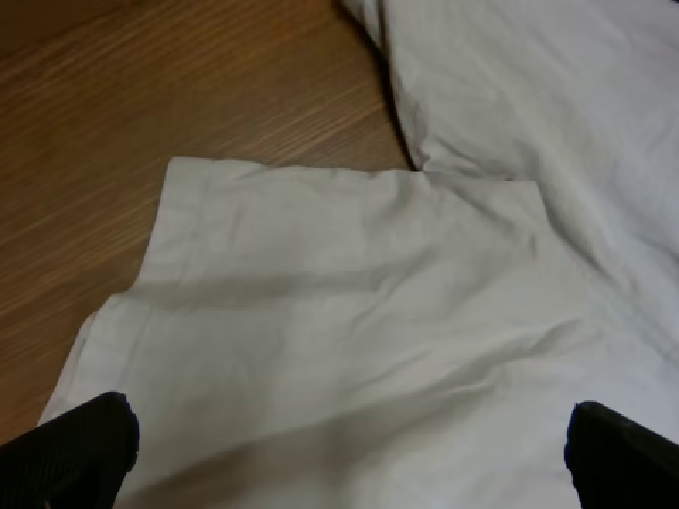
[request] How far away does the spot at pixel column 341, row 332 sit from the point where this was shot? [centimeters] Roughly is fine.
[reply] Roughly 32 cm.
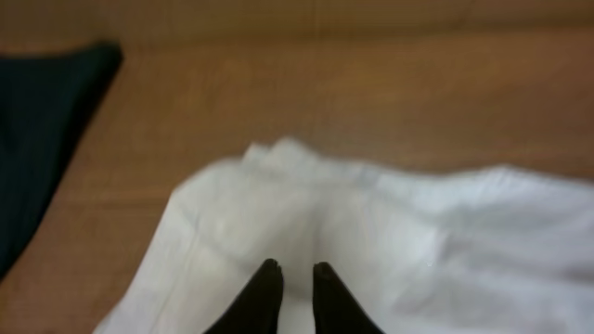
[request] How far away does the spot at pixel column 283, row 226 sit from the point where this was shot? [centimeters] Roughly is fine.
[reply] Roughly 23 cm.
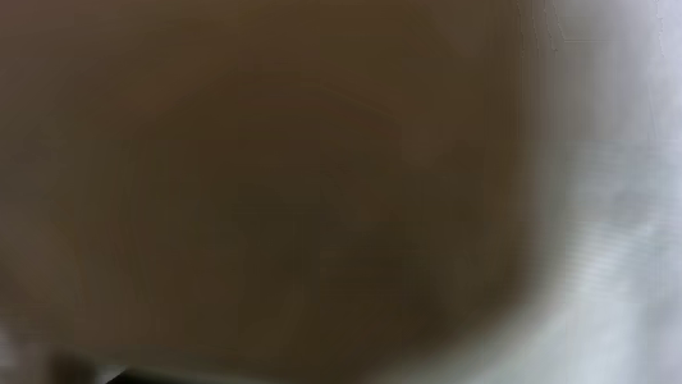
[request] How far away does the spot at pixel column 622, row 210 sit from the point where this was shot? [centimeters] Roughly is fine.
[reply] Roughly 11 cm.
